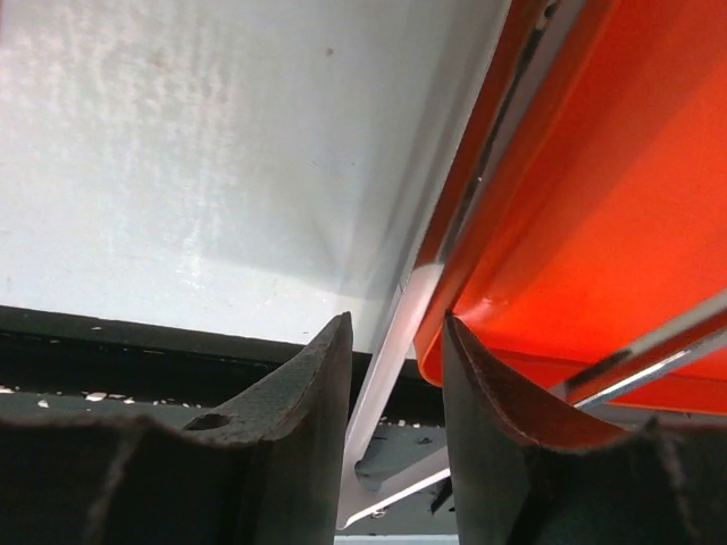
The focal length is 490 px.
- Which of these is closer to the viewer: the orange lid seen at column 688, row 204 or the spot at pixel column 479, row 500? Return JSON.
- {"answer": "spot at pixel column 479, row 500"}
- Which of these is closer to the viewer: the spot at pixel column 113, row 101 or the spot at pixel column 594, row 302? Return JSON.
- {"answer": "spot at pixel column 113, row 101"}
- Which of these is closer to the viewer: the spot at pixel column 361, row 414 or the spot at pixel column 314, row 313? Return JSON.
- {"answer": "spot at pixel column 314, row 313"}
- Which of these is closer to the viewer: the spot at pixel column 269, row 242 or the spot at pixel column 382, row 471? Return JSON.
- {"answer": "spot at pixel column 269, row 242"}
- What distance separates the orange lid seen at column 688, row 204 from the spot at pixel column 113, row 101, in mm? Return JSON.
- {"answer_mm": 162}
